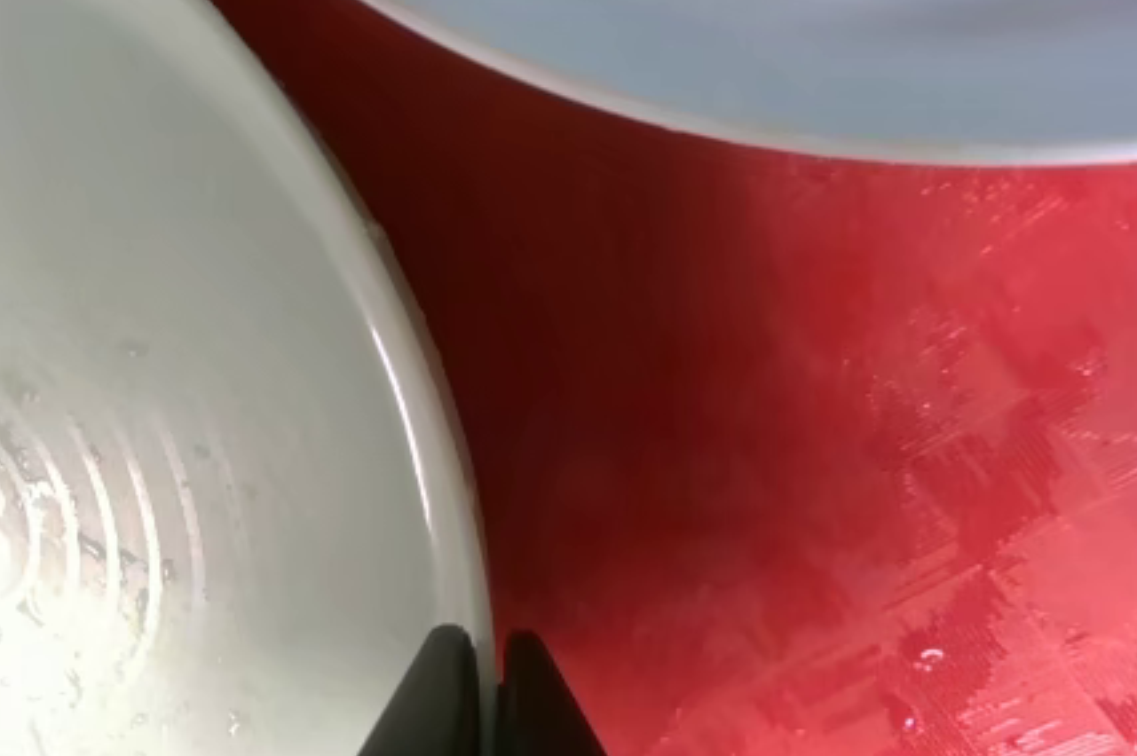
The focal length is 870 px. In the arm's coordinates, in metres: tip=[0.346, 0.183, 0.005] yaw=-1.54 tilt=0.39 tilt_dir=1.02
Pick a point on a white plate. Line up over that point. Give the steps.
White plate: at (19, 302)
Where the gripper would land: (511, 621)
Gap right in the image ≈ -0.069 m
Gap up in the image ≈ 0.036 m
Image right, in the arm's axes = (cos(yaw), sin(yaw)) = (cos(-1.54), sin(-1.54)) = (0.031, -1.000)
Image up, in the arm's axes = (-sin(yaw), cos(yaw)) = (1.000, 0.031)
Move = gap right × image right + gap up × image up = -0.069 × (0.031, -1.000) + 0.036 × (1.000, 0.031) = (0.034, 0.070) m
Goal = tip + move = (0.346, 0.183) + (0.034, 0.070) = (0.380, 0.253) m
Distance to move = √(0.034² + 0.070²) = 0.078 m
Lined up to begin with (within 0.02 m)? 0.078 ≥ 0.02, so no
